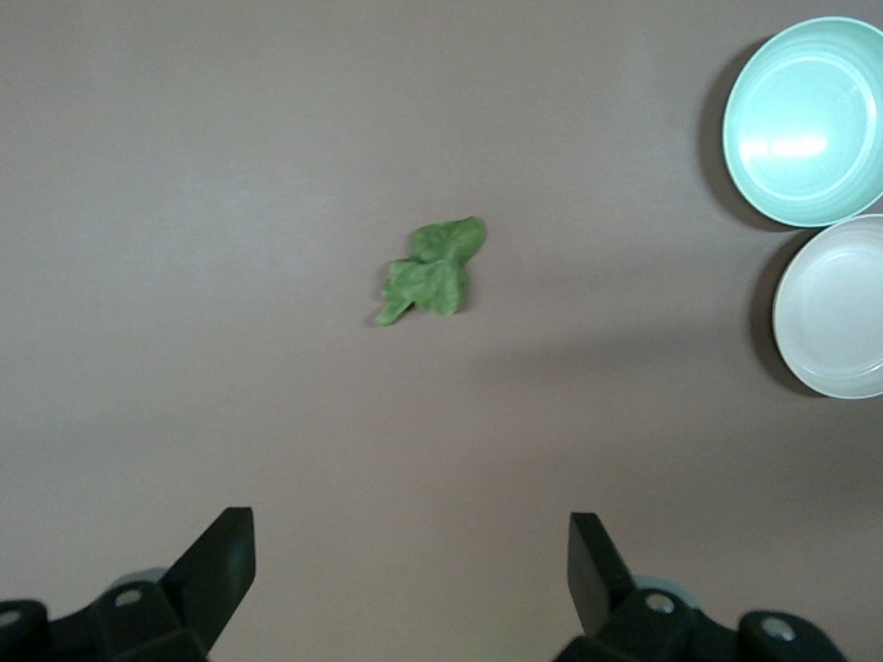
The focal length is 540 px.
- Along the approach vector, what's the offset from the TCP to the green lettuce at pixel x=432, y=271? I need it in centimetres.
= 37.0
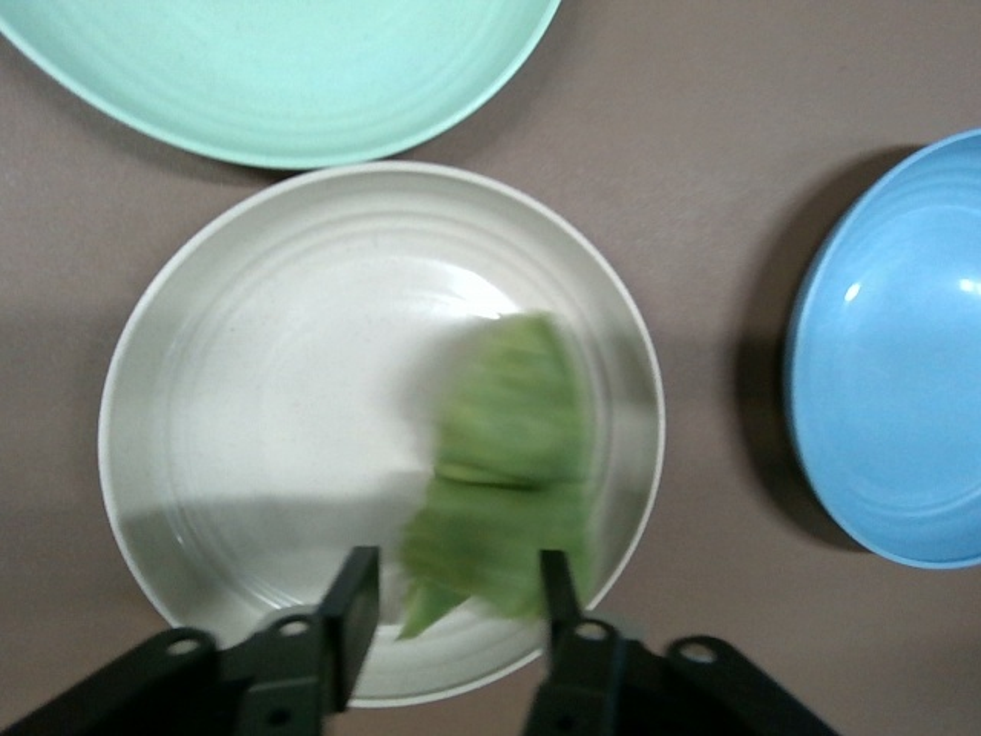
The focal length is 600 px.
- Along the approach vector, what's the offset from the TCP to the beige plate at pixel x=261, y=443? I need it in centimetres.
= 5.3
